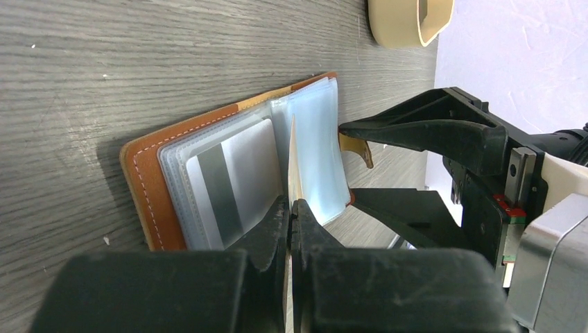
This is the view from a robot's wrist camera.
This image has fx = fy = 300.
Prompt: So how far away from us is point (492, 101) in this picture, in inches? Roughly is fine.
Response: Somewhere near 21 in.

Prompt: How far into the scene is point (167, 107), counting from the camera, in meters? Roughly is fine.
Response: It's roughly 0.11 m from the lens.

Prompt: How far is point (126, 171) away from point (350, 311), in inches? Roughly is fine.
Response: They're about 4 in apart.

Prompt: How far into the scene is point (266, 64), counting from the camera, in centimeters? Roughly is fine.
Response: It's 16 cm away.

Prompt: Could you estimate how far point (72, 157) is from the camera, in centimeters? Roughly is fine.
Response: 9 cm or so.

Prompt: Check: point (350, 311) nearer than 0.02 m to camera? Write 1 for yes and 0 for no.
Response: 0

